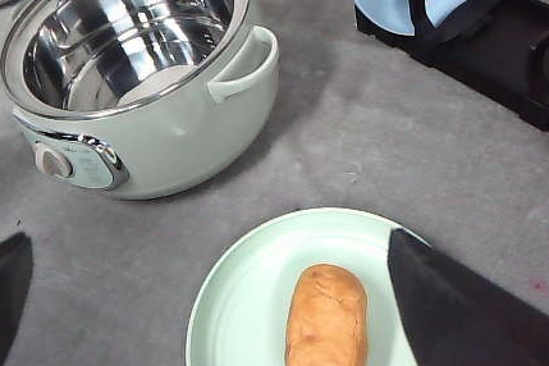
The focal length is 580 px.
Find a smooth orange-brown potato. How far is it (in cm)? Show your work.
Location: (325, 333)
Endpoints: (286, 333), (366, 333)
Size in the image = 366 - 286 = 80 px
True size ~ 5.1 cm
Depth = focal length * true size / size in the image = 580 * 5.1 / 80 = 37.0 cm
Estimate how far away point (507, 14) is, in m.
0.563
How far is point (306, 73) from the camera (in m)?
0.599
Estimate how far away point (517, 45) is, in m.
0.535
